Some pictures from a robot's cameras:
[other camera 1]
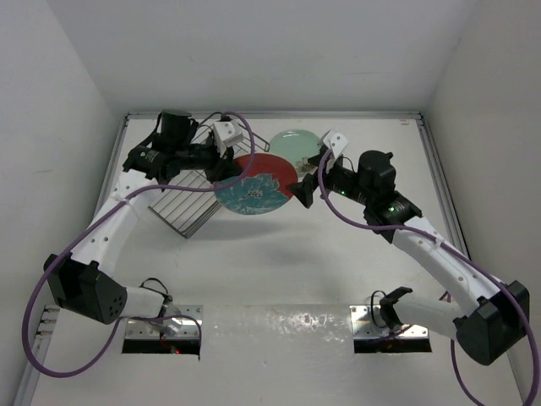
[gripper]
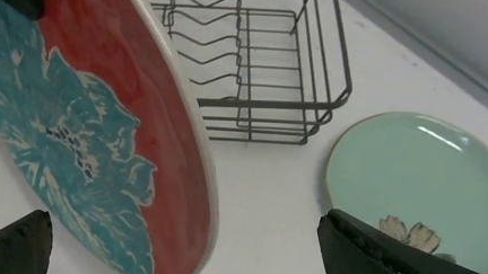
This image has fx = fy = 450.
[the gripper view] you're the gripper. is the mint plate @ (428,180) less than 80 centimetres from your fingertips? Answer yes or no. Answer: yes
